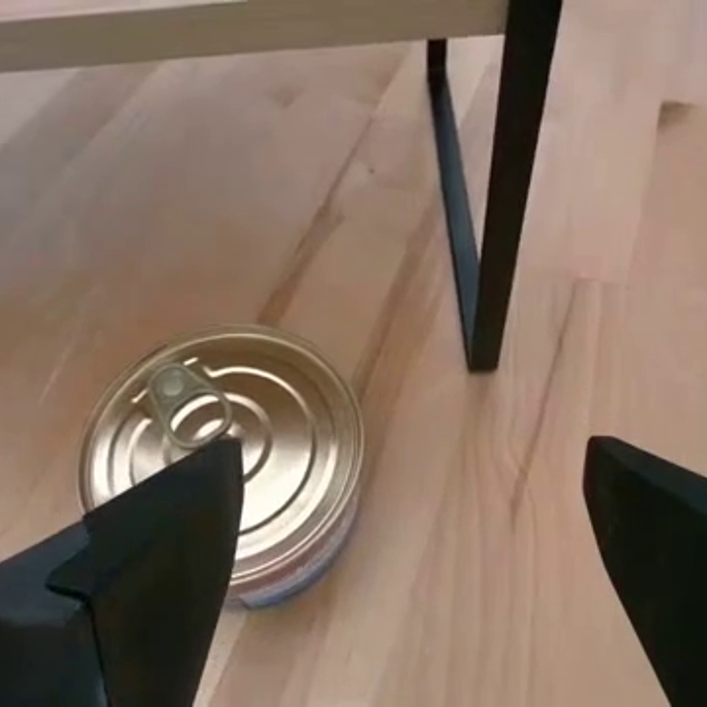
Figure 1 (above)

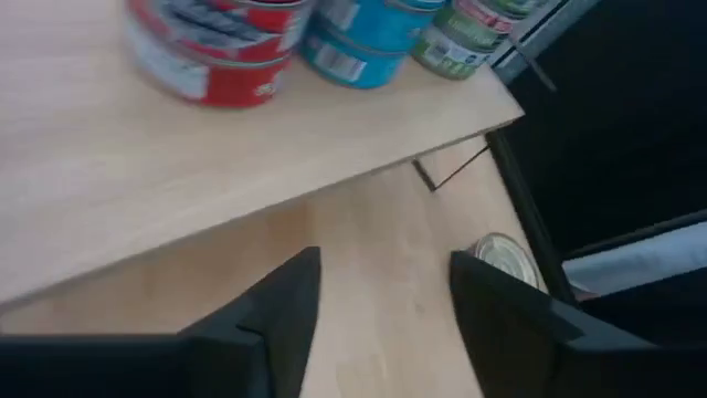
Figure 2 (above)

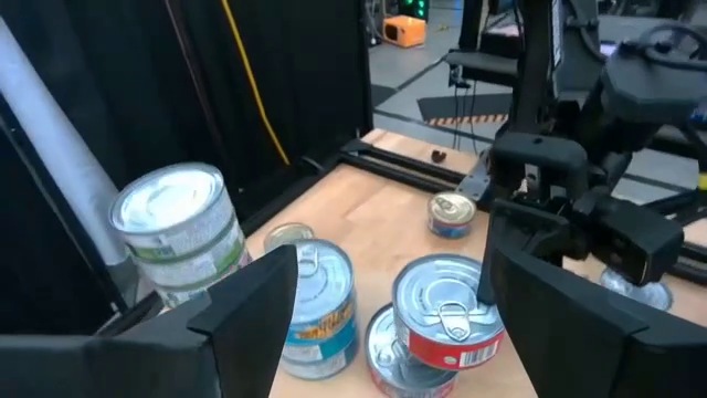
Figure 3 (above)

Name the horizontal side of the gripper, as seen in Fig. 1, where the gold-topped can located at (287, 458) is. left
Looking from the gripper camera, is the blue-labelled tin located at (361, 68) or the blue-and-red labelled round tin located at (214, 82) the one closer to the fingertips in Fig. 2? blue-and-red labelled round tin
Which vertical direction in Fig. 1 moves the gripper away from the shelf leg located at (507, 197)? down
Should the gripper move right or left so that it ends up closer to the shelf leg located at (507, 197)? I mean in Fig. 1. right
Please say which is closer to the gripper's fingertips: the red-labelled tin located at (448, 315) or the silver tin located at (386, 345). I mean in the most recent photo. red-labelled tin
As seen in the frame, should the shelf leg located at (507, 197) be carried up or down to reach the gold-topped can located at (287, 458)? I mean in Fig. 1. down
